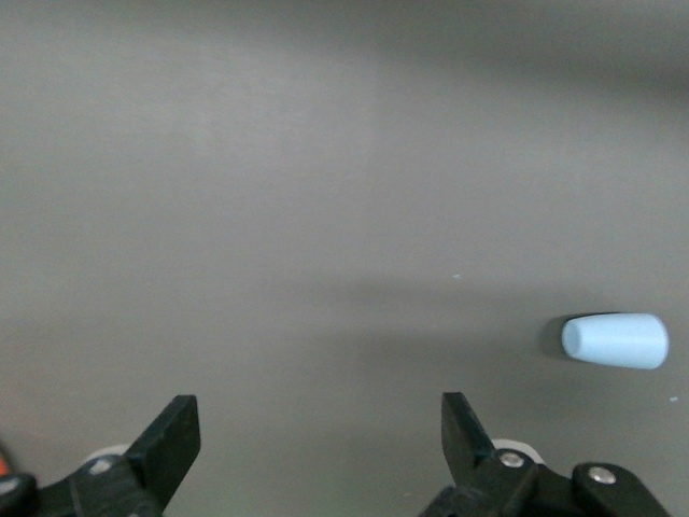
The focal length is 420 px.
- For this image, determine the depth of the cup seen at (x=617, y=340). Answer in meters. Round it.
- About 0.55 meters.
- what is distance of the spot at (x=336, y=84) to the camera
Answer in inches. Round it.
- About 20 inches.
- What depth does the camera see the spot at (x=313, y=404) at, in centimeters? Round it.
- About 60 centimeters.
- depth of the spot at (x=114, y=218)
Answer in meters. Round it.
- About 0.53 meters.
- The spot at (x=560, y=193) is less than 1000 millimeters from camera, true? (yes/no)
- Yes.
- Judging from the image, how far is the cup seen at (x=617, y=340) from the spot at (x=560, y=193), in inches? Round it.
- About 8 inches.
